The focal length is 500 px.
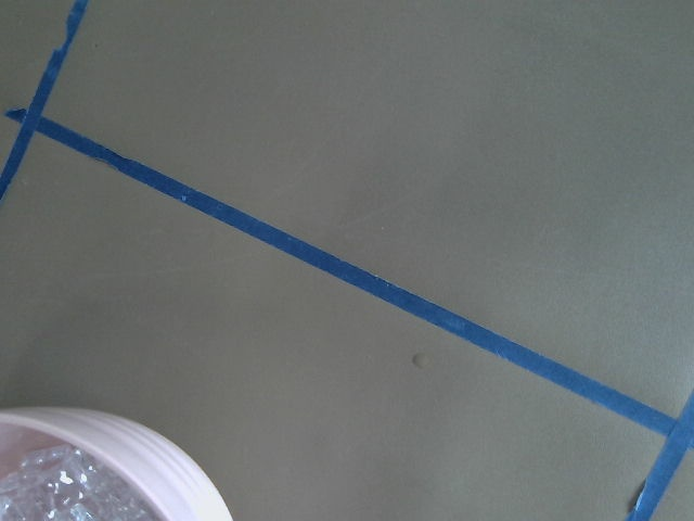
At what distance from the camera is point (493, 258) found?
0.260 m

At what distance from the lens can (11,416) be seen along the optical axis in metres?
0.196

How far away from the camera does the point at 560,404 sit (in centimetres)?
25.3

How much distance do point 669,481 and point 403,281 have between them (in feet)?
0.533

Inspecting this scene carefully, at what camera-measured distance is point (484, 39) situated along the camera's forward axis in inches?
10.36

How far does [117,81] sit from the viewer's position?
0.296 m

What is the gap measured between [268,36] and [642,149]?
207 mm

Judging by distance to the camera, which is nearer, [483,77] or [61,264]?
[483,77]

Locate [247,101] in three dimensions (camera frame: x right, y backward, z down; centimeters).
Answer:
(-5.7, -28.3, -8.9)

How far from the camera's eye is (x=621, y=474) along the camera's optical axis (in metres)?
0.248

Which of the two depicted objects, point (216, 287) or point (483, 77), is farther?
point (216, 287)

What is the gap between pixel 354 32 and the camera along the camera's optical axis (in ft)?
0.899

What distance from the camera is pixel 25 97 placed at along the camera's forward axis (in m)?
0.306

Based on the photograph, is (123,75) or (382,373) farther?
(123,75)

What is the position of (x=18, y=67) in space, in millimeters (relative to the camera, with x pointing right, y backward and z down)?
(-203, -307, -118)

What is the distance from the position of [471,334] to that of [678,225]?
0.114 m

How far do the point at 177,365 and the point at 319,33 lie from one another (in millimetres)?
203

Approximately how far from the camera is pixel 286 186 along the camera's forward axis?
10.95 inches

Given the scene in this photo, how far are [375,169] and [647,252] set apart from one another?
0.143 metres

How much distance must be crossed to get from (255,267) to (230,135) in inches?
3.01

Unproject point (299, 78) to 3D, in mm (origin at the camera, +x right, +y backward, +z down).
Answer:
(-27, -278, -100)
